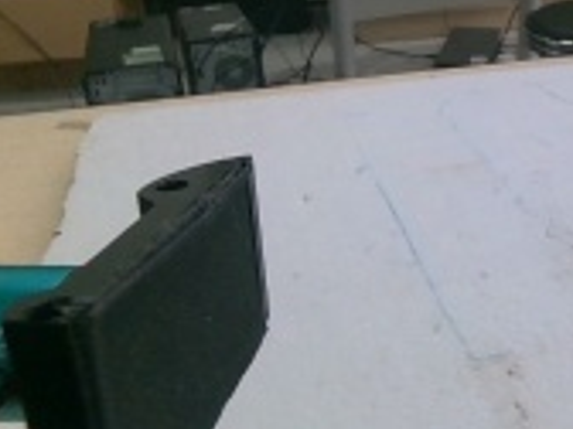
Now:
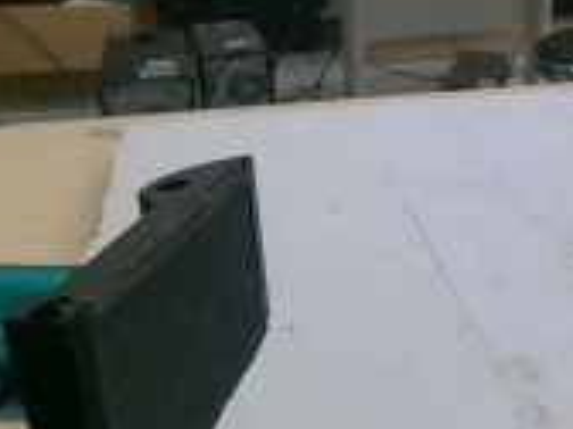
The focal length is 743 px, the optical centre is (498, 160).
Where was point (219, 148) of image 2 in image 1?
[190, 138]
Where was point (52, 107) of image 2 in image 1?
[40, 97]
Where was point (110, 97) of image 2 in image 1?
[95, 86]
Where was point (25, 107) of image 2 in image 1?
[12, 98]
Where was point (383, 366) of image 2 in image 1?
[355, 365]
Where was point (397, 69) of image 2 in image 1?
[388, 48]
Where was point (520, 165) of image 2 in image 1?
[502, 146]
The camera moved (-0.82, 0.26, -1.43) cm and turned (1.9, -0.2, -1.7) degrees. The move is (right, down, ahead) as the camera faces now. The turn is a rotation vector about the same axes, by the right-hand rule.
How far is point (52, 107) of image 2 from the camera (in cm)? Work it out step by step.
Same point in image 1: (40, 97)
Lens distortion: small
Without the rotation = (40, 97) rotated by (-1.9, 0.2, 1.7) degrees = (46, 108)
Shift in x = 46 - 52 = -6 px, too small to triangulate
Depth ≈ 219.5 cm
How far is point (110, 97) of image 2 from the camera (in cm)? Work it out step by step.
Same point in image 1: (95, 86)
Lens distortion: small
Without the rotation = (95, 86) rotated by (-1.9, 0.2, 1.7) degrees = (102, 99)
Shift in x = 102 - 110 = -8 px, too small to triangulate
Depth ≈ 138.9 cm
